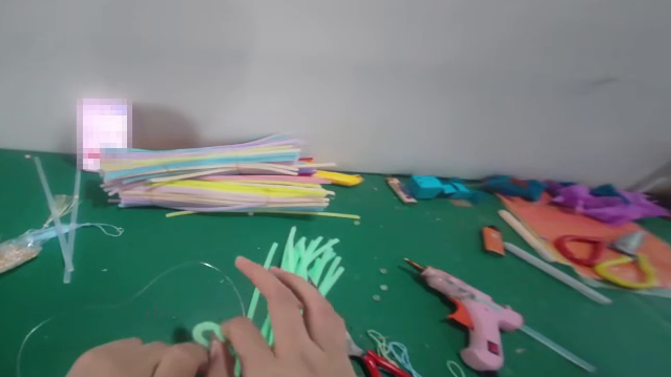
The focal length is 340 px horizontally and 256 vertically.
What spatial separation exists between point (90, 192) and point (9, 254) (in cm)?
15.7

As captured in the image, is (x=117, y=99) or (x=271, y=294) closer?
(x=271, y=294)

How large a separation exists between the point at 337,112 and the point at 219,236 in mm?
307

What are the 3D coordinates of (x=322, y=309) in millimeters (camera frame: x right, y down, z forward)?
(-12, 106, 251)

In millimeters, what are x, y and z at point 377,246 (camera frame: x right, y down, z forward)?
(49, 104, 537)

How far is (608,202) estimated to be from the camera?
0.798m

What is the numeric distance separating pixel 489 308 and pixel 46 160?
648mm

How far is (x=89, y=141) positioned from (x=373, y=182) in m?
0.506

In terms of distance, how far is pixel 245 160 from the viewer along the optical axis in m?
0.496

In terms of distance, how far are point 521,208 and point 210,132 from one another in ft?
1.860

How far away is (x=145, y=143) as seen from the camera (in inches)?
18.13

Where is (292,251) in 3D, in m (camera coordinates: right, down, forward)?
(-0.054, 0.104, 0.446)

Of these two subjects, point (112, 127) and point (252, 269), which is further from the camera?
point (112, 127)

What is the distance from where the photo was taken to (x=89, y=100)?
1.281ft

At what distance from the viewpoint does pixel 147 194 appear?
41.4cm

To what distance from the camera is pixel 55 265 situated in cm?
30.6

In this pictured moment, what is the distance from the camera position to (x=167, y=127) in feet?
1.486

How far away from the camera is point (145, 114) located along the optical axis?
43.0cm

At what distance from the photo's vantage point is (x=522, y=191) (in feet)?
2.510

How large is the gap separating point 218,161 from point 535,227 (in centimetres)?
52.0
